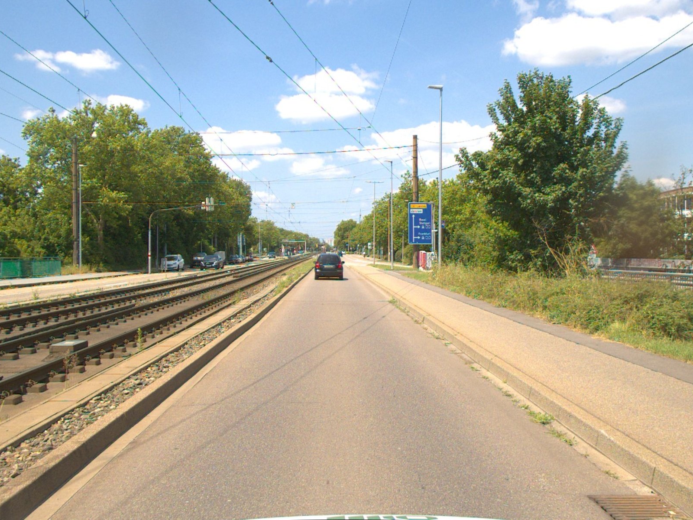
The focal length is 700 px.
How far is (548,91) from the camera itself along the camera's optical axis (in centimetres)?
1914

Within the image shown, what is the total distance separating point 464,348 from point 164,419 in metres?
6.61

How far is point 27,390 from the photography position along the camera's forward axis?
7859mm

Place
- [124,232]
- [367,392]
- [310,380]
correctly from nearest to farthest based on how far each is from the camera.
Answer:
[367,392] → [310,380] → [124,232]

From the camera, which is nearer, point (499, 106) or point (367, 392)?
point (367, 392)

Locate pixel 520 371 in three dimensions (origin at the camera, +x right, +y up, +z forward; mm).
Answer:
(2182, -1332, 8787)

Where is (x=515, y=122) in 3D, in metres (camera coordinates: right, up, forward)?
(4.68, 3.62, 19.37)

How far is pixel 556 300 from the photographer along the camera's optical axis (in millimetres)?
14276

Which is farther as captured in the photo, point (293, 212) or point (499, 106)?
point (293, 212)

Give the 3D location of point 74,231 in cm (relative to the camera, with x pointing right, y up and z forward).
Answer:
(-2415, 242, 6195)

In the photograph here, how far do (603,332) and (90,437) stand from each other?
9062 mm

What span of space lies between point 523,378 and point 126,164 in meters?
62.9

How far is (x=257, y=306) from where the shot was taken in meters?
19.6

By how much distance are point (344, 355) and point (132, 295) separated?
1930 centimetres

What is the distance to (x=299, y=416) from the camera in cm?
683

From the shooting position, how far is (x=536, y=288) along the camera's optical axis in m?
16.1

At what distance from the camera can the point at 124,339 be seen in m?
12.0

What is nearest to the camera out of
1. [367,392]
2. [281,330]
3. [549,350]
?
[367,392]

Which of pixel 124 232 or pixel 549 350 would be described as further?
pixel 124 232

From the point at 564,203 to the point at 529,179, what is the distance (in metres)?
1.37

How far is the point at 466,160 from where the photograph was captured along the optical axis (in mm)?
19575

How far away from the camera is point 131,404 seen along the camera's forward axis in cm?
649

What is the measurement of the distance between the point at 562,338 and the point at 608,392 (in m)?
4.50
